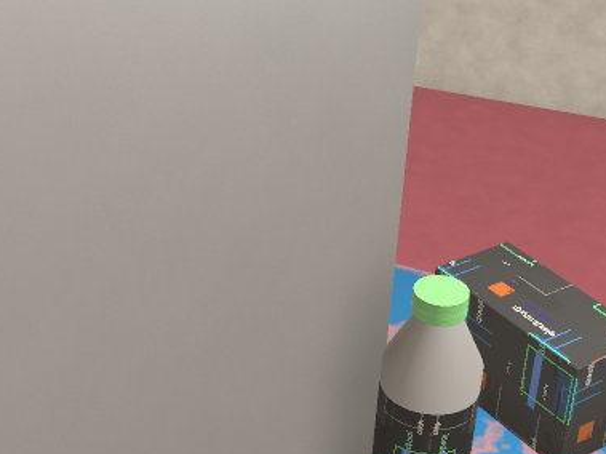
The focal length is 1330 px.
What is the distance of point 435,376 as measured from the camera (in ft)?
2.306

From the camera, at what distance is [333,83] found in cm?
63.8

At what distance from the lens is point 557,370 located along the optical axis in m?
0.790

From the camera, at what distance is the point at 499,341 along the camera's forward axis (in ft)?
2.718

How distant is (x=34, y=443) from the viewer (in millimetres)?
602

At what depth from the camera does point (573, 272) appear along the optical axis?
2.715 meters

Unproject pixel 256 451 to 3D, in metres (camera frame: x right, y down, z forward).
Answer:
(-0.025, 0.121, 0.720)

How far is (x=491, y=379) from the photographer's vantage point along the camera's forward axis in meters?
0.846

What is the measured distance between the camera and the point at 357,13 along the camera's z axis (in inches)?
24.76
